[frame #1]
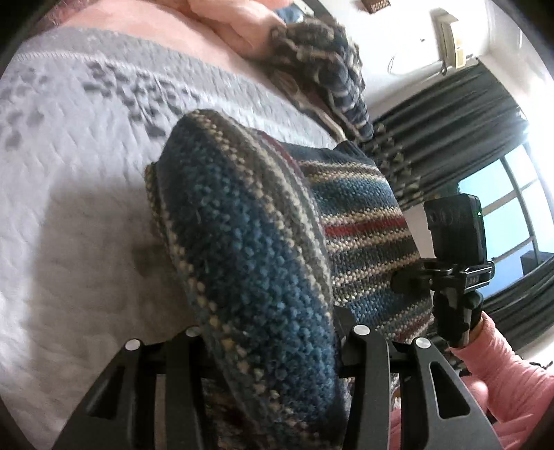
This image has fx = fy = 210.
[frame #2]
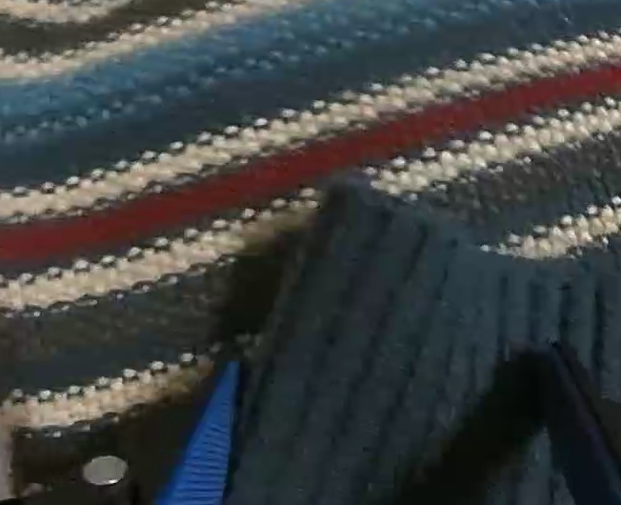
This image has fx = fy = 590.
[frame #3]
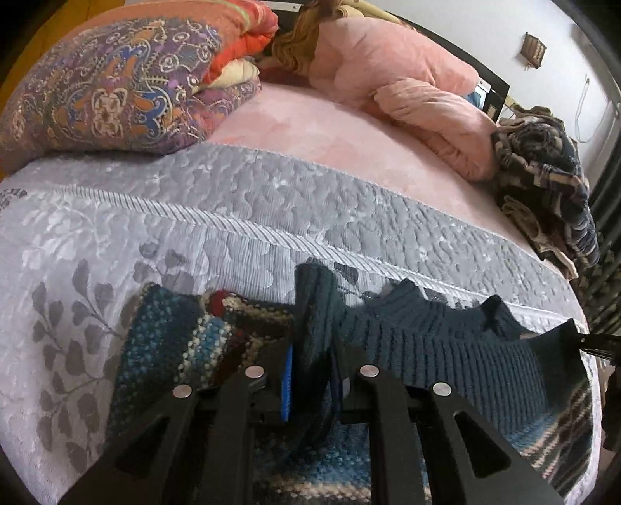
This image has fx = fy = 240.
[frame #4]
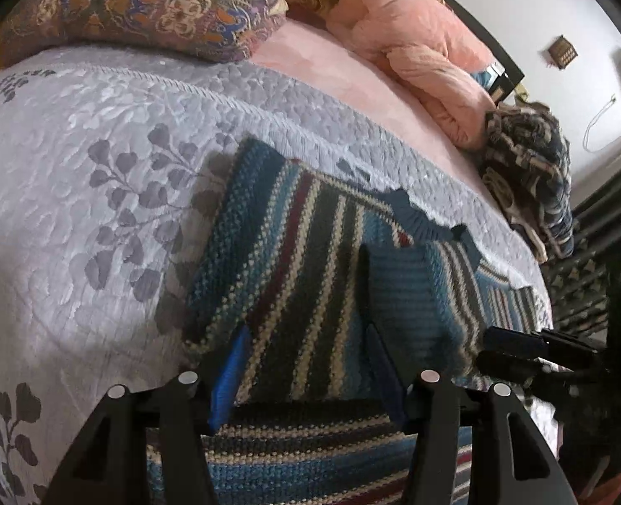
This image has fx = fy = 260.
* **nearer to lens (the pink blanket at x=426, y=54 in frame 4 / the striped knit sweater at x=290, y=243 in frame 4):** the striped knit sweater
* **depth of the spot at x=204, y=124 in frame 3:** 261 millimeters
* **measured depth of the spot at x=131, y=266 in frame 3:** 140 millimeters
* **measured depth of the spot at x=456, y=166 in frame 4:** 503 millimeters
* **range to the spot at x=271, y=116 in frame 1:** 401 millimeters
